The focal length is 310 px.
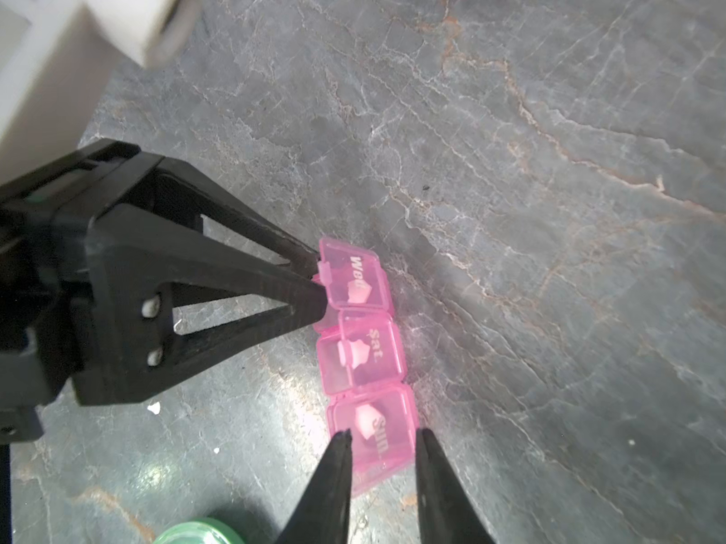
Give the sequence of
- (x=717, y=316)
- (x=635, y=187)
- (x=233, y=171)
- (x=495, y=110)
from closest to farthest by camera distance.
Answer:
(x=717, y=316) → (x=635, y=187) → (x=495, y=110) → (x=233, y=171)

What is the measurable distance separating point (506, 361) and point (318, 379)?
0.322ft

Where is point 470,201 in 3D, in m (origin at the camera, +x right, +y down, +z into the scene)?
(0.059, -0.036, 0.162)

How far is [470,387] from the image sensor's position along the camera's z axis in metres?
0.142

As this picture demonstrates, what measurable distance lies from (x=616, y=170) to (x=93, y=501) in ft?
1.157

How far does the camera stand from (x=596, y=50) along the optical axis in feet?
0.510

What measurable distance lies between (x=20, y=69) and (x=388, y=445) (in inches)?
6.36

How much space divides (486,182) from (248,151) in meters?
0.170

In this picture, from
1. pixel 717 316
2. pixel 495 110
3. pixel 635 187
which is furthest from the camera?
pixel 495 110

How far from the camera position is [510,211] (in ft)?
0.503

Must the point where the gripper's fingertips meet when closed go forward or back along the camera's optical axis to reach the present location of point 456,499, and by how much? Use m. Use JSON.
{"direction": "back", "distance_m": 0.031}

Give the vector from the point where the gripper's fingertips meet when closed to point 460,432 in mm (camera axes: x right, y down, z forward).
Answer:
(39, 19, 44)

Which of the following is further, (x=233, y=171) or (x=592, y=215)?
(x=233, y=171)

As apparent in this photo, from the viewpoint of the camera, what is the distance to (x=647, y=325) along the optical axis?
0.402ft

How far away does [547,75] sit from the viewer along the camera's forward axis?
0.162 meters

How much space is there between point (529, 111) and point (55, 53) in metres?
0.189

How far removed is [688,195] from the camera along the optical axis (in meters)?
0.127

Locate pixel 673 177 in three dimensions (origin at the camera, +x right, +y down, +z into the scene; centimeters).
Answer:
(14.3, -4.0, 13.0)

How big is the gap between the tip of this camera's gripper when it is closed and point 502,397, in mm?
71

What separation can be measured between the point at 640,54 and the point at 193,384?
30.6 cm

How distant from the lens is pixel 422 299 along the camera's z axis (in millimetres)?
159

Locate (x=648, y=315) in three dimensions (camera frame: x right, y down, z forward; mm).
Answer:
(123, 17, 123)

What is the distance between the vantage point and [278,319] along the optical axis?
0.131 meters

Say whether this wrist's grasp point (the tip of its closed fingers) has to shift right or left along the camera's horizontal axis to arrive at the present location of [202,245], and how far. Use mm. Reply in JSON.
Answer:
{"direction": "left", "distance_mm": 61}

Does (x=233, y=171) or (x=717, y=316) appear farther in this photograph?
(x=233, y=171)

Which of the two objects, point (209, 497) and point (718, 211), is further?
point (209, 497)

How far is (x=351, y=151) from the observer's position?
7.74 inches
